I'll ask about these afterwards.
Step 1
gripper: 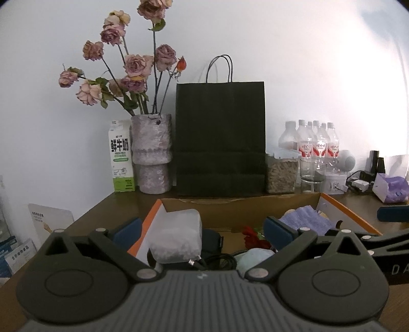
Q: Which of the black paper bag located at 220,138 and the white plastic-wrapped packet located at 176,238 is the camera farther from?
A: The black paper bag.
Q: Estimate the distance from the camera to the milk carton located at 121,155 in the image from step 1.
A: 57.3 cm.
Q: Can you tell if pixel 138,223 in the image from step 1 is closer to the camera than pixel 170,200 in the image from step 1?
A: Yes.
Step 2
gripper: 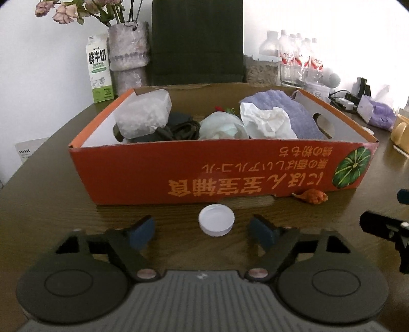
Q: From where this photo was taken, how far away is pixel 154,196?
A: 17.4 cm.
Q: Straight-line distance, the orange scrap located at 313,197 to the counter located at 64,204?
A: 28.4 cm.
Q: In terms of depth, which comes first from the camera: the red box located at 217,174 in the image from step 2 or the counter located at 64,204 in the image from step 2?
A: The red box.
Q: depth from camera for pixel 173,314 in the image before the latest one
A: 4.0 cm.
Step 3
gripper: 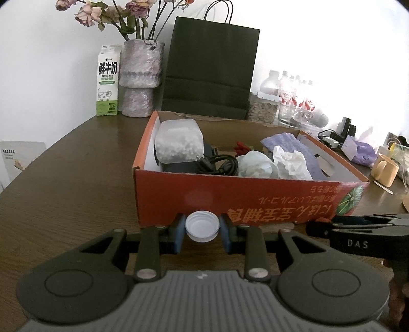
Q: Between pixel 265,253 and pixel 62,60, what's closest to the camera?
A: Pixel 265,253.
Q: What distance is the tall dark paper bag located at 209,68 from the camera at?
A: 49.8 cm.
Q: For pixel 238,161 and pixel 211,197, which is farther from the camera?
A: Pixel 238,161.
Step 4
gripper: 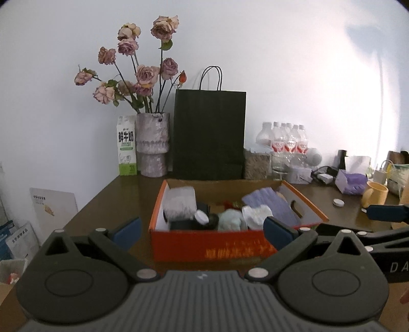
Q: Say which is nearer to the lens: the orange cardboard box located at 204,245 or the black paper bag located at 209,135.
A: The orange cardboard box.
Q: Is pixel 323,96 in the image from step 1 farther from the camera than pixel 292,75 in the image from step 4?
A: No.
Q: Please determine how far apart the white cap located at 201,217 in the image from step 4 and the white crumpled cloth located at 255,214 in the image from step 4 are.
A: 10.7 cm.
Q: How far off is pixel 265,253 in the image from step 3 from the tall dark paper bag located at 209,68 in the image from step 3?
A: 53.9 cm.
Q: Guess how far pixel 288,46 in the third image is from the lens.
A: 55.8 cm.
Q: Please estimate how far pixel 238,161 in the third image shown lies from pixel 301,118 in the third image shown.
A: 54.4 cm.
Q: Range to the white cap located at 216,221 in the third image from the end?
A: 16.0 cm.
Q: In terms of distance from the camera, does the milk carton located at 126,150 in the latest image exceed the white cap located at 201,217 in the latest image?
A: Yes.
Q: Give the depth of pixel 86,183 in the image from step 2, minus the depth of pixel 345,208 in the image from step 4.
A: -32.6 cm.
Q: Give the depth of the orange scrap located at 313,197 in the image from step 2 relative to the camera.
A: 17.6 cm.
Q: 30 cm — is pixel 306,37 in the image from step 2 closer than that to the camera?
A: No.
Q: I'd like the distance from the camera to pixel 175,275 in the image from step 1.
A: 5.8 cm.
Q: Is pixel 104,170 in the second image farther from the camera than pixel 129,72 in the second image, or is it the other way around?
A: Pixel 129,72 in the second image.
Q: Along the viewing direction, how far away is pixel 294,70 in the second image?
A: 50.7 cm.
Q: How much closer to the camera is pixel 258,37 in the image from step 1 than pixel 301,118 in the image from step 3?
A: 10.2 cm.
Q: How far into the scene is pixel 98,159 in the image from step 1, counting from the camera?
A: 68.6 cm.
